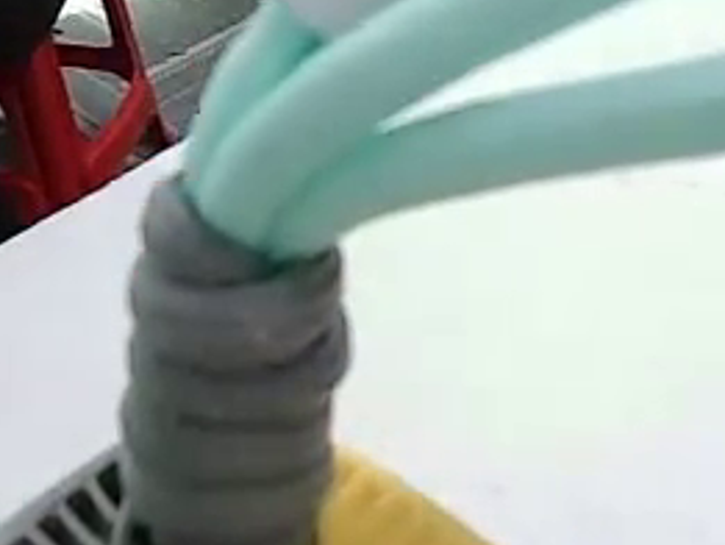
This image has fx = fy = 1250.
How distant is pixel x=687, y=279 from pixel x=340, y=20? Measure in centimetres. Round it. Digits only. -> 44
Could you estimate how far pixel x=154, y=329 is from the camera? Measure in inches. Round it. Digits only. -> 4
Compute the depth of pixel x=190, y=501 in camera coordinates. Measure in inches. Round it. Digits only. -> 4
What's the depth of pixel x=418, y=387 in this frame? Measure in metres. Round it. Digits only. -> 0.47
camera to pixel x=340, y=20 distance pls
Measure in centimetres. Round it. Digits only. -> 9
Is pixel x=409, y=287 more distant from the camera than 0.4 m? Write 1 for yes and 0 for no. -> 1
